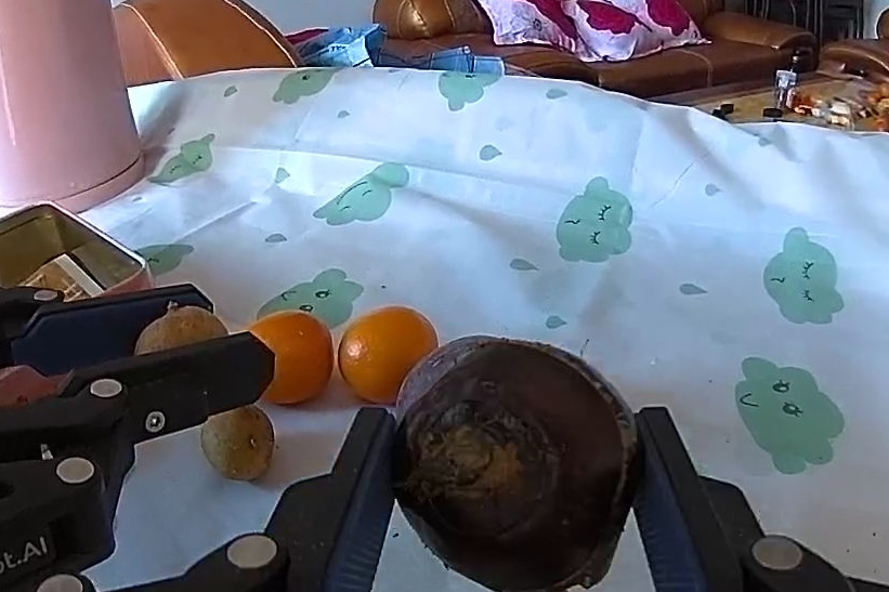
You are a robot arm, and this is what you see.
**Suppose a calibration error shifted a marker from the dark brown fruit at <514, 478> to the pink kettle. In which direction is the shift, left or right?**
left

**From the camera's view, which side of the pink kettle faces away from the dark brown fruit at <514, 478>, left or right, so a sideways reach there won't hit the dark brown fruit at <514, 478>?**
left

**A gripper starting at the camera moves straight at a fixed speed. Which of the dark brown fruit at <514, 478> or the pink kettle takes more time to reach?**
the pink kettle

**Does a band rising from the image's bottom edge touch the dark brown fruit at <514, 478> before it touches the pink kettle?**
yes

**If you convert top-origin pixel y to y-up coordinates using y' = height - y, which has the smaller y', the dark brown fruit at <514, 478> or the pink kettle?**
the dark brown fruit

